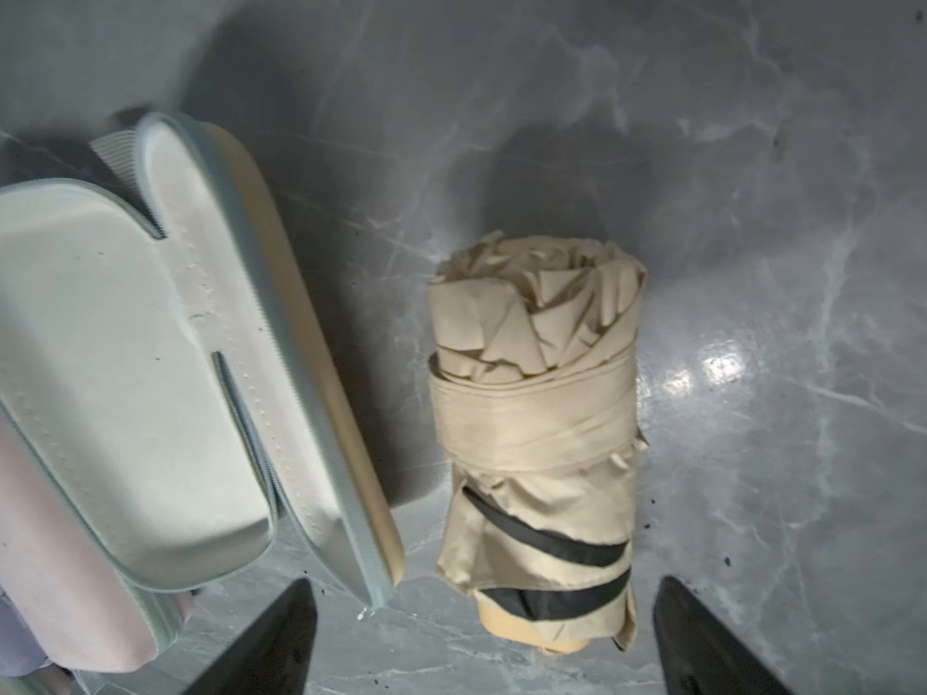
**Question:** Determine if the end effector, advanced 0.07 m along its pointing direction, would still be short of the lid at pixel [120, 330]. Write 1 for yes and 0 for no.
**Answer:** 1

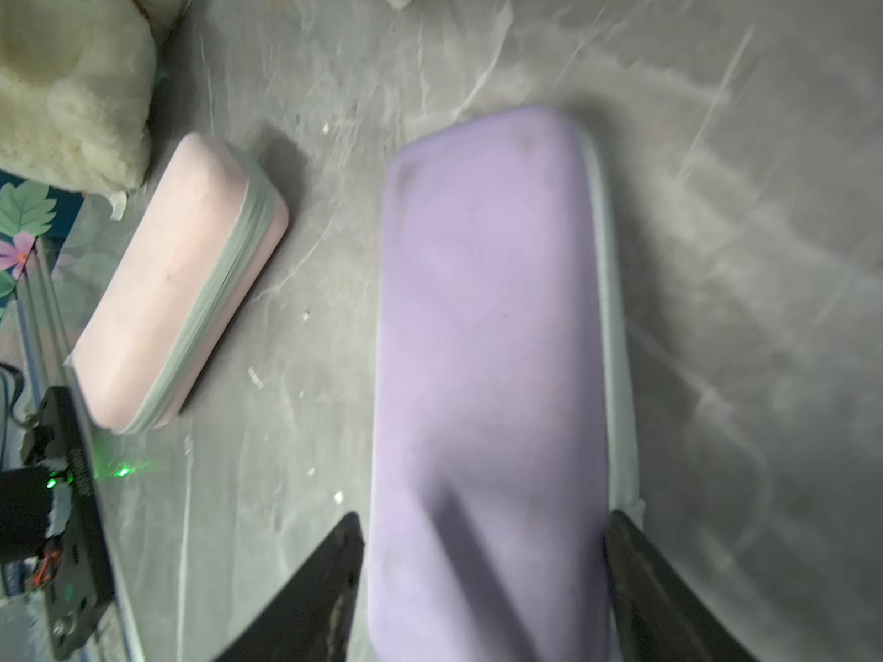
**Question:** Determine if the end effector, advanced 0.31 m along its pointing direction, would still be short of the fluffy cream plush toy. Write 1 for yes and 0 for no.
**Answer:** 0

